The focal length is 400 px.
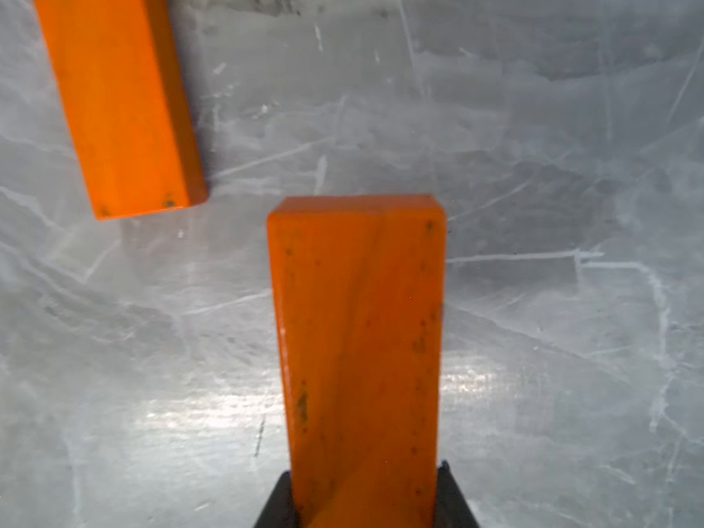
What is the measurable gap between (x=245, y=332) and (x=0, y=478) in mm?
116

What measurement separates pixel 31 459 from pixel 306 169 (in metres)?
0.149

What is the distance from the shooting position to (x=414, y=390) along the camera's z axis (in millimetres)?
74

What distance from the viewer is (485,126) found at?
0.122m

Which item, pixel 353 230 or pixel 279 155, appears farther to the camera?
pixel 279 155

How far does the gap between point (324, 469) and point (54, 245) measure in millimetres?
119

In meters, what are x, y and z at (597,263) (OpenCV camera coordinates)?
(0.081, 0.000, 0.130)

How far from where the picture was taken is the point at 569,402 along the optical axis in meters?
0.142

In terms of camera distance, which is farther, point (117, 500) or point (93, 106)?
point (117, 500)

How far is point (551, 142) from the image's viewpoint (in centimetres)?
12.1

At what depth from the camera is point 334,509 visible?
82 mm

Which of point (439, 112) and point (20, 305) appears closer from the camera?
point (439, 112)

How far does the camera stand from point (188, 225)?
0.440ft

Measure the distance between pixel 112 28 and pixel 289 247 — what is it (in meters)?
0.087

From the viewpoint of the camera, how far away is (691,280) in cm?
12.9

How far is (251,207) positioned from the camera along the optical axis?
13.1cm

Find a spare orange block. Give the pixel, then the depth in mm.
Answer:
[356, 347], 71 mm

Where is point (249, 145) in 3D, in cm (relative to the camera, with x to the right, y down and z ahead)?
(-3.2, -3.5, 12.7)
